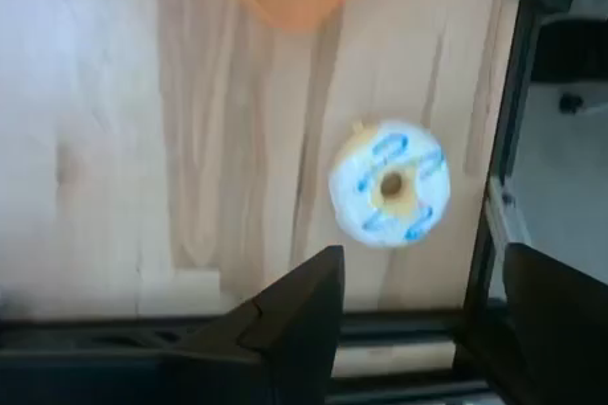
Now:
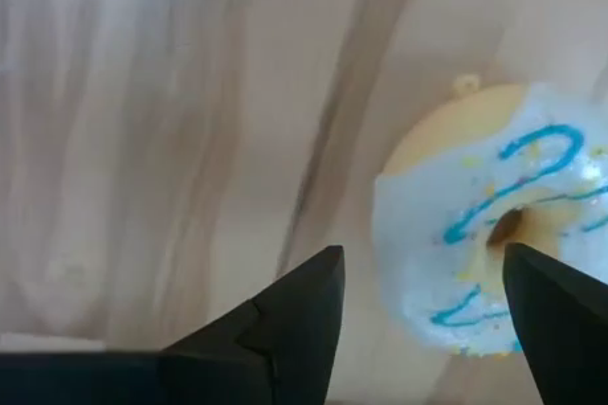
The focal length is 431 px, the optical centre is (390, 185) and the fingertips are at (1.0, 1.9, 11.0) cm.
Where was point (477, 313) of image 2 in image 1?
[382, 220]
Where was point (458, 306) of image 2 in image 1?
[372, 219]
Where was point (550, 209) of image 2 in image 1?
[405, 172]
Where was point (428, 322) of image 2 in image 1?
[361, 229]
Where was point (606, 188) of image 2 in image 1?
[424, 158]
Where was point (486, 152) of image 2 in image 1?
[367, 152]
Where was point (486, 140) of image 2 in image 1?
[366, 147]
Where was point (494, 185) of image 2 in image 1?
[374, 164]
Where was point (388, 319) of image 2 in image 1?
[345, 233]
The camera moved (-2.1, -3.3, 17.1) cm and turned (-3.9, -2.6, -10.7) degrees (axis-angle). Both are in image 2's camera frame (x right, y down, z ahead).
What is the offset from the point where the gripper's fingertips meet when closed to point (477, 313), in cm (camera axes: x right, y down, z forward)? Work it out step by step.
Same point in image 1: (382, 220)
Lens distortion: small
Corrected for the turn = (382, 220) rotated by (3.9, 2.6, 10.7) degrees = (398, 190)
Parallax in y = 190 - 313 = -123 px
Pixels from centre = 190 - 185 = 5 px
Depth = (focal length · move down - pixels from centre · move ahead) / parallax = (431 · (-3.3) - 5 · 17.1) / (-123) = (-1422.3 - 85.5) / (-123) = -1507.8 / (-123) = 12.3 cm
Right of the camera = (x - centre x) · depth / focal length = (477 - 390) · 12.3 / 431 = 2.5 cm
Down from the camera = (y - centre y) · depth / focal length = (313 - 185) · 12.3 / 431 = 3.7 cm
Offset = (right, down, depth) - fingertips = (2.5, 3.7, 12.3) - (1.0, 1.9, 11.0) = (1.5, 1.8, 1.3) cm
Would the fingertips close on that exact spot? no
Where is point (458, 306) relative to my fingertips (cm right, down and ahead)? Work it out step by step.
Same point in image 1: (372, 219)
Lens distortion: small
Corrected for the turn = (372, 219) rotated by (3.9, 2.6, 10.7) degrees = (388, 188)
Parallax in y = 188 - 306 = -118 px
Pixels from centre = 188 - 185 = 3 px
Depth = (focal length · move down - pixels from centre · move ahead) / parallax = (431 · (-3.3) - 3 · 17.1) / (-118) = (-1422.3 - 51.3) / (-118) = -1473.6 / (-118) = 12.5 cm
Right of the camera = (x - centre x) · depth / focal length = (458 - 390) · 12.5 / 431 = 2.0 cm
Down from the camera = (y - centre y) · depth / focal length = (306 - 185) · 12.5 / 431 = 3.5 cm
Offset = (right, down, depth) - fingertips = (2.0, 3.5, 12.5) - (1.0, 1.9, 11.0) = (1.0, 1.6, 1.5) cm
Would the fingertips close on that exact spot? no
